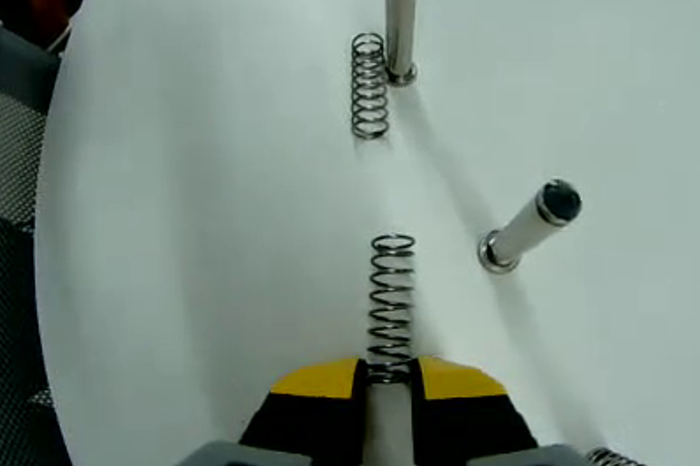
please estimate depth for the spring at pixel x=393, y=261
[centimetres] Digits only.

14

